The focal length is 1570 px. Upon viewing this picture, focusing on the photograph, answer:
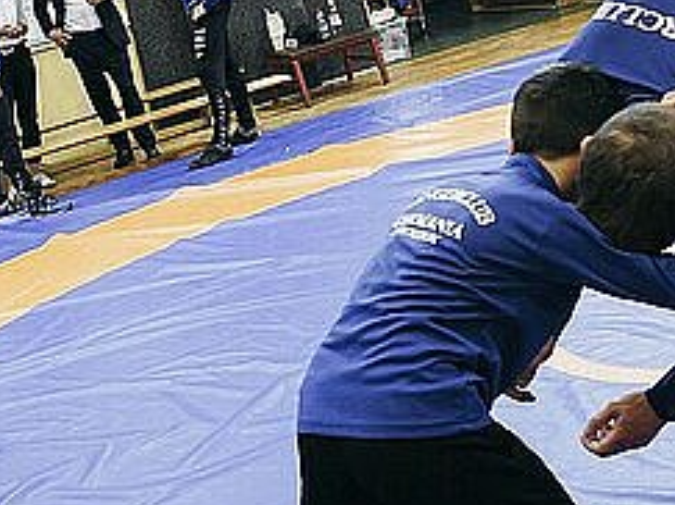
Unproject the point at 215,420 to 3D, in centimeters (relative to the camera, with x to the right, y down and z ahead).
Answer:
(-41, 56, 520)

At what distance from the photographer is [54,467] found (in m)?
5.15

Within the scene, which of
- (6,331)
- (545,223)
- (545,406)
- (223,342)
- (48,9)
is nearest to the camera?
(545,223)

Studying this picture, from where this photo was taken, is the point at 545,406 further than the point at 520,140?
Yes

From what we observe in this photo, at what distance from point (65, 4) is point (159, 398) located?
6.29m

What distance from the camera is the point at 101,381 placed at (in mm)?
5987

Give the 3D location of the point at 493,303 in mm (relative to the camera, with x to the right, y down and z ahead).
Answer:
(244, 81, 2471)

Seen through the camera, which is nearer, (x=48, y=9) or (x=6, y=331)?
(x=6, y=331)

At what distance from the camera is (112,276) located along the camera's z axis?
7755 millimetres

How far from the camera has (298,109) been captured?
1218 cm

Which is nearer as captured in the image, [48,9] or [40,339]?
[40,339]

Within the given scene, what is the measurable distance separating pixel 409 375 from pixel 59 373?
398 centimetres

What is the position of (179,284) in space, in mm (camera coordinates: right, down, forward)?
(-726, 147, 7179)

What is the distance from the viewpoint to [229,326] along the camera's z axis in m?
6.26

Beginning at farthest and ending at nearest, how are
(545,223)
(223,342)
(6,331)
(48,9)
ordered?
1. (48,9)
2. (6,331)
3. (223,342)
4. (545,223)

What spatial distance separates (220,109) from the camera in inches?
414

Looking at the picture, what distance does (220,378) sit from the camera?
5628 millimetres

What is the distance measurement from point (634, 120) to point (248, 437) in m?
2.81

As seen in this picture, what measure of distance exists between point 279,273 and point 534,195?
4.50 m

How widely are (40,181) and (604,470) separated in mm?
7511

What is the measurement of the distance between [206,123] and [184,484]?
798 cm

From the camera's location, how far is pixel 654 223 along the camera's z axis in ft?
7.70

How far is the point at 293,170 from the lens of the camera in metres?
9.29
